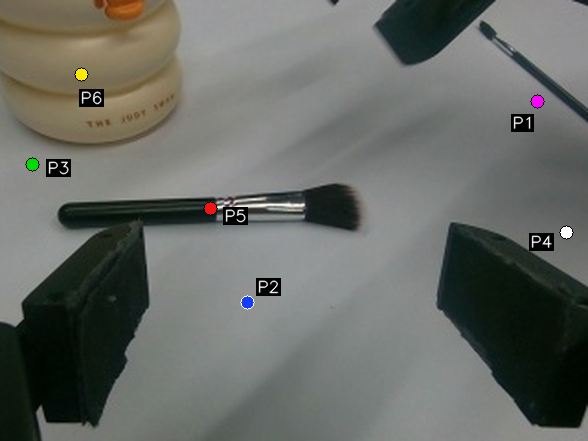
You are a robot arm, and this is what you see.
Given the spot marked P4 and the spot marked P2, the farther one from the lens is the spot marked P4.
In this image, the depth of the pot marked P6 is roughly 18 centimeters.
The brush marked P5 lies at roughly 20 centimeters from the camera.
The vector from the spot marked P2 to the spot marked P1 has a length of 30 centimeters.
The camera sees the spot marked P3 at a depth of 20 centimeters.
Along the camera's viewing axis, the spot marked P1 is 34 centimeters out.
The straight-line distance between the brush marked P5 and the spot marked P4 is 21 centimeters.
